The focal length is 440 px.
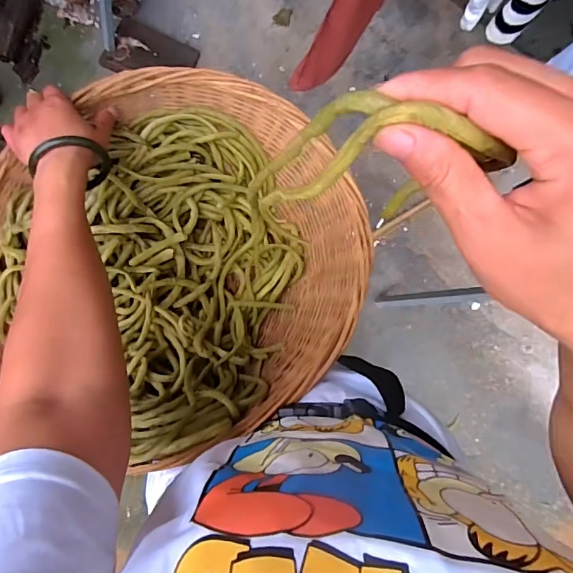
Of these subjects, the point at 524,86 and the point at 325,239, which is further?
the point at 325,239

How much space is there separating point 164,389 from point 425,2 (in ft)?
5.097

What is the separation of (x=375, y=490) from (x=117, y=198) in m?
0.412

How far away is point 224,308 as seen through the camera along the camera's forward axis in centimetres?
53.4

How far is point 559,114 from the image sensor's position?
151mm

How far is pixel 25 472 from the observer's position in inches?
8.58

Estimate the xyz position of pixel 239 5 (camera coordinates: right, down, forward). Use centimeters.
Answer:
(-17.2, -96.1, 151.7)

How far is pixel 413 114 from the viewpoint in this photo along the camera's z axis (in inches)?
6.57

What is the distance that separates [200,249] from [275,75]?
3.837 ft

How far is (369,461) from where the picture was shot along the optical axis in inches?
10.69

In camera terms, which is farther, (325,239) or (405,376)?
(405,376)

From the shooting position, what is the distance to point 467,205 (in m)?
0.173

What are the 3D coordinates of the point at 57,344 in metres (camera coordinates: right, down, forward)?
(-0.162, 0.041, 0.292)

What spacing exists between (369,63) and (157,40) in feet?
2.343

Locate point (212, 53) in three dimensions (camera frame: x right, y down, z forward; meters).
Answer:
(-0.264, -0.799, 1.505)

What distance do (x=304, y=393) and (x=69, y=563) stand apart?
0.845ft

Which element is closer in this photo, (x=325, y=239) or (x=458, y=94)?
(x=458, y=94)

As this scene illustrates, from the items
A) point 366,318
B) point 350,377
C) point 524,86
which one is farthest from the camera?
point 366,318

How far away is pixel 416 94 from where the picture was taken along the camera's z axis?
6.75 inches

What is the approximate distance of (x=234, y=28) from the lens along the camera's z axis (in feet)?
4.965

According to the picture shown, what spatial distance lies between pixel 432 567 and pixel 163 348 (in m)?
0.377

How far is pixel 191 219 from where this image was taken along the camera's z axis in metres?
0.525

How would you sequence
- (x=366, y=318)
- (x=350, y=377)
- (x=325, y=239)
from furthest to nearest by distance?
1. (x=366, y=318)
2. (x=325, y=239)
3. (x=350, y=377)
